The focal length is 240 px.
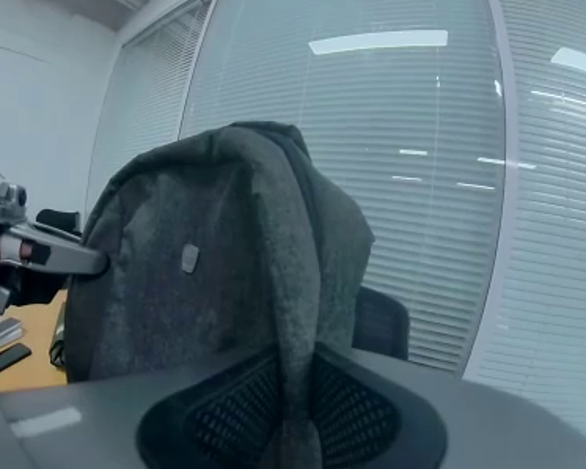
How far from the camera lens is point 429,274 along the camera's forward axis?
48.0 centimetres

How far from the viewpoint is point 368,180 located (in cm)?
54.8

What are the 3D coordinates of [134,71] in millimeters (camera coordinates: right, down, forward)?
(-1000, -1017, 1151)

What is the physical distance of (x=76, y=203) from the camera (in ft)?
4.616

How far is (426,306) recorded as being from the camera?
0.481 m

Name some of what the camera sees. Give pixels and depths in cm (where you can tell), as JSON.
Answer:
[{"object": "chair", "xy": [382, 324], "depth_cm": 38.5}, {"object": "bag", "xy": [203, 274]}]

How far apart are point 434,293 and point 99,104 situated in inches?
90.45

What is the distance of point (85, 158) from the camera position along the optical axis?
4.577 ft

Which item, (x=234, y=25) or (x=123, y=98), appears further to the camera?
(x=123, y=98)

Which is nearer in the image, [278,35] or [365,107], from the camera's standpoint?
[365,107]

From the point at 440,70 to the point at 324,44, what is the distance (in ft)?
1.134

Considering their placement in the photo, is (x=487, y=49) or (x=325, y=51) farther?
(x=325, y=51)

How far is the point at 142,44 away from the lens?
1.142 m

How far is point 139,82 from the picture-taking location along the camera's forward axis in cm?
110.0

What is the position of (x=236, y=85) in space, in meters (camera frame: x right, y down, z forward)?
(-0.201, -0.525, 0.745)

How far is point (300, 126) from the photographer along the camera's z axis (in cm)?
63.2

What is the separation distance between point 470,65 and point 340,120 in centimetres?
35.9

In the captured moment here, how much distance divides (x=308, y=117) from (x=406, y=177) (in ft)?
1.032
